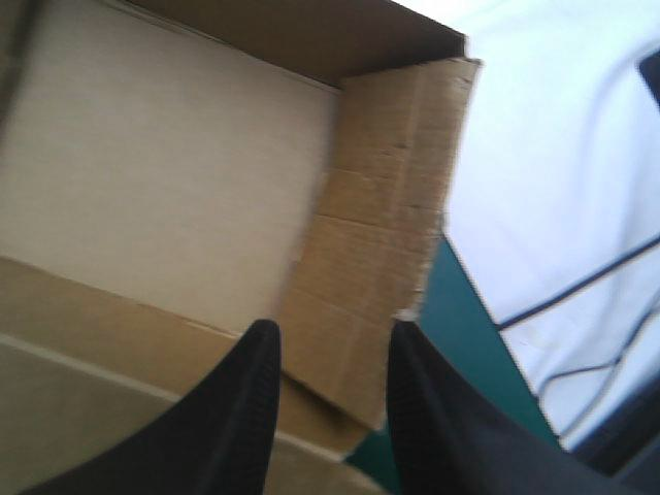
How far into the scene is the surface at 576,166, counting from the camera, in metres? Roughly 0.350 metres from the viewpoint.
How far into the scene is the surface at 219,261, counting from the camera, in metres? Roughly 0.304 metres from the viewpoint.
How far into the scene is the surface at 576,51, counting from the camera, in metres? Roughly 0.355 metres from the viewpoint.
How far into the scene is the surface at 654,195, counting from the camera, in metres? Roughly 0.355 metres from the viewpoint.
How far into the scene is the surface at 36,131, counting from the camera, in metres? Roughly 0.296 metres from the viewpoint.
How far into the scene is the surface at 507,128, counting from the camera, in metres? Roughly 0.346 metres from the viewpoint.
